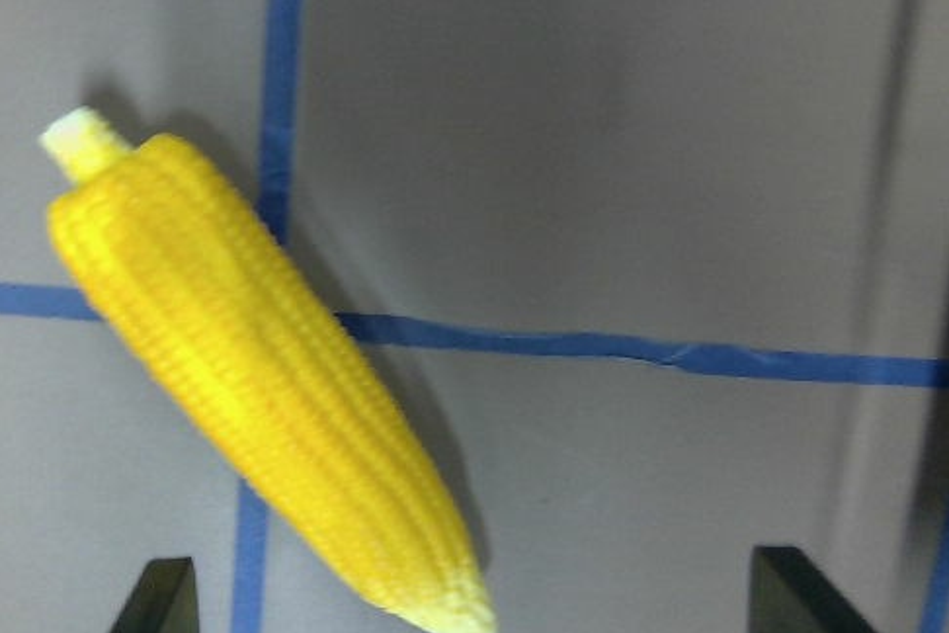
Counting only the direction the gripper points, the corn is ahead of the jaw tips by nine centimetres.
For the TCP to aim directly at the corn, the required in-plane correction is five centimetres left and one centimetre up.
